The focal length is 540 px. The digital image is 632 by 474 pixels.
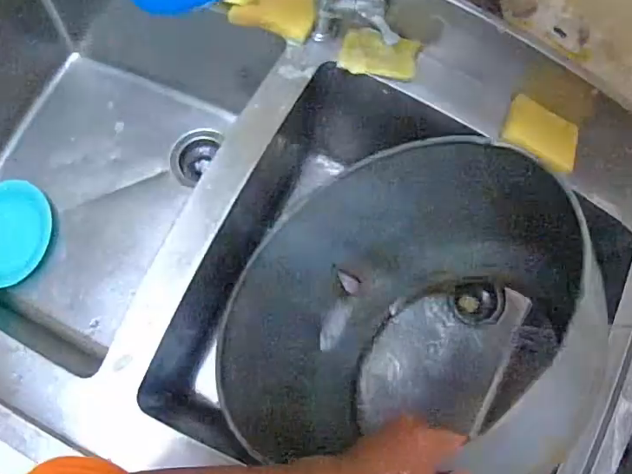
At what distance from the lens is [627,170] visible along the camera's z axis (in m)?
0.672

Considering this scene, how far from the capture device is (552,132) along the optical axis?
26.46 inches

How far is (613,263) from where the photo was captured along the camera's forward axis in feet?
2.165

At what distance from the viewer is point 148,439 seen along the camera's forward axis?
0.529 metres

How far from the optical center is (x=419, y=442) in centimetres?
40.1

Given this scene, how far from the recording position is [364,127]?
3.007 ft

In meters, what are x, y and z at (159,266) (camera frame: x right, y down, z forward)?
(-0.180, 0.029, 0.596)

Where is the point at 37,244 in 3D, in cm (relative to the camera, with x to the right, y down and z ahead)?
(-49.6, -0.8, 86.2)

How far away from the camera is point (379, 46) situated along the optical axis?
26.80 inches

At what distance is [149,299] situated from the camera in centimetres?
58.1

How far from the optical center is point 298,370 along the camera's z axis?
2.534ft
